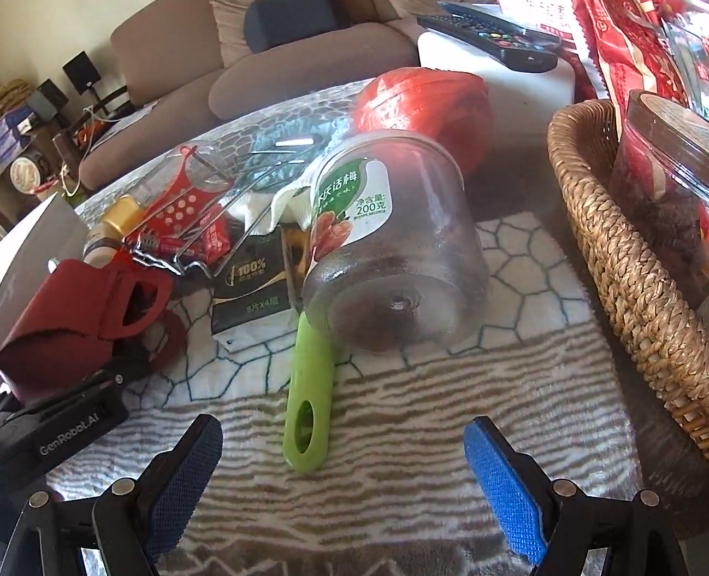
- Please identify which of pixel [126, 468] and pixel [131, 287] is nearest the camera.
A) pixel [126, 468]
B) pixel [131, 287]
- A
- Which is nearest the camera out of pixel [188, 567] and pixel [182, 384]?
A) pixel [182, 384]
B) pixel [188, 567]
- B
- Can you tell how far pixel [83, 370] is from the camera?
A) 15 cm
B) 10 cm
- A
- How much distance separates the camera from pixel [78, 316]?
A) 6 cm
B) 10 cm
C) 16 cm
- C
